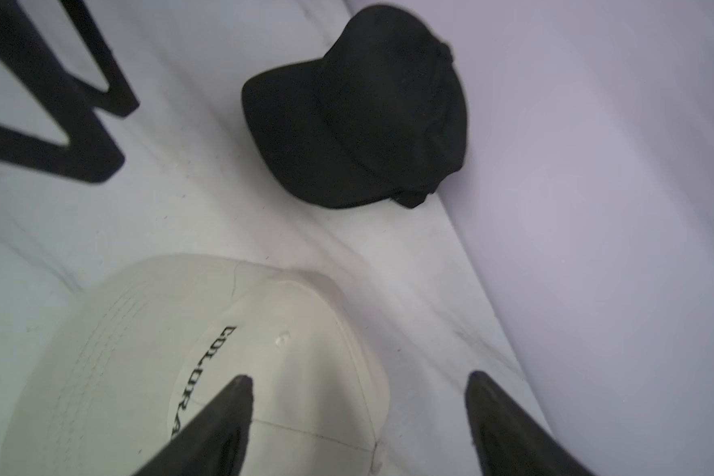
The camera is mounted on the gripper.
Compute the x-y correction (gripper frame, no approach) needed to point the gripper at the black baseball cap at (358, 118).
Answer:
Left 0.002 m / up 0.062 m.
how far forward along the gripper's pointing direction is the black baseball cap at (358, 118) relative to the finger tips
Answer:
~0.226 m.
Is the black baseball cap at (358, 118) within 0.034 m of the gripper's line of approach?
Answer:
No.
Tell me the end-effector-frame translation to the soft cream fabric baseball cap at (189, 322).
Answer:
Left 0.137 m / down 0.068 m / forward 0.101 m.
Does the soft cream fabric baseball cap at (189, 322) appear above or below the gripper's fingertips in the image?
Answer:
Above.
